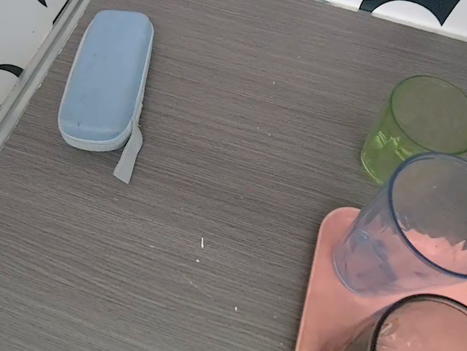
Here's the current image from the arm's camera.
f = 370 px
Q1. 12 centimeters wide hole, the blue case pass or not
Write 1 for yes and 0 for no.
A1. 1

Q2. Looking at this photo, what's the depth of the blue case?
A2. 39.0 centimeters

